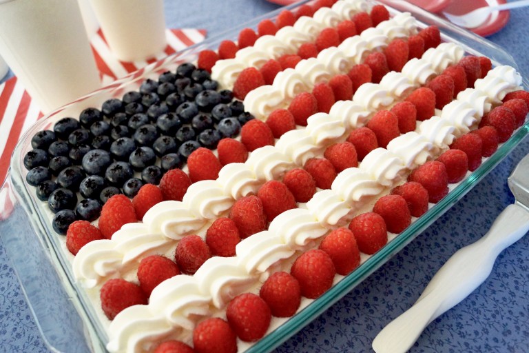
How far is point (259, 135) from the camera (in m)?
0.258
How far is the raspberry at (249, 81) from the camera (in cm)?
29.1
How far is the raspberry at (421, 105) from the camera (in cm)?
27.1
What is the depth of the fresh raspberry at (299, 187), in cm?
23.9
